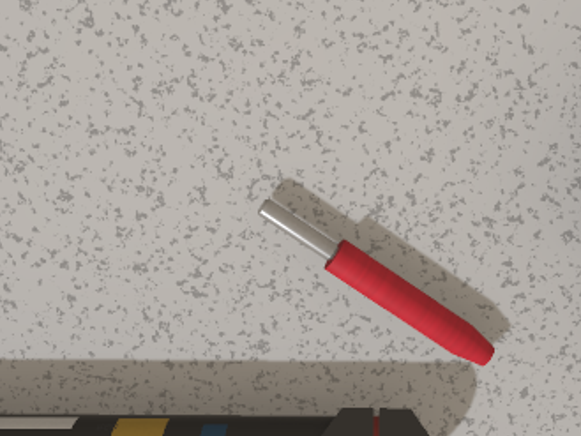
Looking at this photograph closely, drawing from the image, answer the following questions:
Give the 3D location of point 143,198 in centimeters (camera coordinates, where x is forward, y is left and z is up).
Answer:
(14.9, 3.0, 0.4)

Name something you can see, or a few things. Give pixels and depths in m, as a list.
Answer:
- plug [385,288]: 0.141 m

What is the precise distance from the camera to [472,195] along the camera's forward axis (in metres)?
0.141

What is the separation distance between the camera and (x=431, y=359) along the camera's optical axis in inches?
6.02

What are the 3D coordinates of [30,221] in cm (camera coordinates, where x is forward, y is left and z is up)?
(15.4, 5.4, -0.1)

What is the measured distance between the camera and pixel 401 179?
142 mm

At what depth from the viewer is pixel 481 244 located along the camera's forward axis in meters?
0.144

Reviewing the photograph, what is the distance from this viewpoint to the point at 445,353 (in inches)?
5.99

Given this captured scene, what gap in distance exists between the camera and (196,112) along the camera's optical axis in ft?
0.468

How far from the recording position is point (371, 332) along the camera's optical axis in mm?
153

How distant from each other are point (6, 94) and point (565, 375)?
0.434 ft

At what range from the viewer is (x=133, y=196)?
149mm
